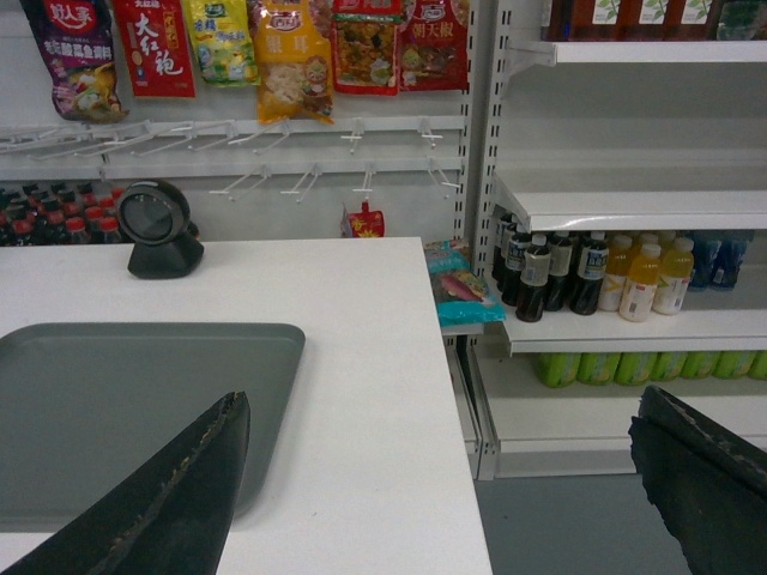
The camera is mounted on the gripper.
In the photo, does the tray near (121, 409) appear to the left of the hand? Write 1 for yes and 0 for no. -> 1
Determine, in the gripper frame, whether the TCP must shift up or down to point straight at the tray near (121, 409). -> down
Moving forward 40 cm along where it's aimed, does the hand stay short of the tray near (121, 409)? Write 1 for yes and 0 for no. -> 0
